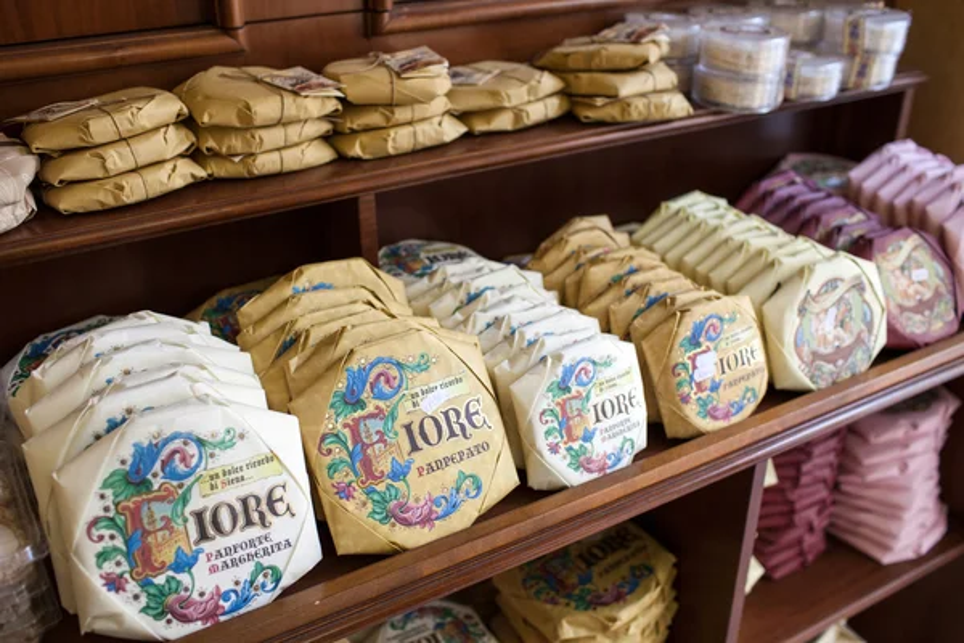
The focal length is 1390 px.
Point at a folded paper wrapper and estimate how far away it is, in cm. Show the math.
Position in the image: (106, 121)
Edges: (24, 140), (180, 102)
Apparent size = √((180 − 24)² + (140 − 102)²) = 161 px
Actual size ≈ 14.7 cm
Distance from the camera = focal length × actual size ÷ apparent size = 1390 × 14.7 ÷ 161 = 126.9 cm
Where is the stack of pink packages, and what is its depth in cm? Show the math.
Position in the image: (873, 243)
Edges: (767, 177), (958, 319)
Apparent size = √((958 − 767)² + (319 − 177)²) = 238 px
Actual size ≈ 27.2 cm
Distance from the camera = focal length × actual size ÷ apparent size = 1390 × 27.2 ÷ 238 = 158.9 cm
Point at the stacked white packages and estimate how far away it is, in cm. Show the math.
Position in the image: (534, 362)
Edges: (415, 240), (630, 462)
Apparent size = √((630 − 415)² + (462 − 240)²) = 309 px
Actual size ≈ 29.4 cm
Distance from the camera = focal length × actual size ÷ apparent size = 1390 × 29.4 ÷ 309 = 132.3 cm
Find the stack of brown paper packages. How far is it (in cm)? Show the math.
Position in the image: (113, 150)
Edges: (34, 151), (193, 140)
Apparent size = √((193 − 34)² + (151 − 140)²) = 159 px
Actual size ≈ 14.6 cm
Distance from the camera = focal length × actual size ÷ apparent size = 1390 × 14.6 ÷ 159 = 127.6 cm
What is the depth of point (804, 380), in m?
1.460
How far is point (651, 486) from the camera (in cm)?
136.7
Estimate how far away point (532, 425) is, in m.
1.291
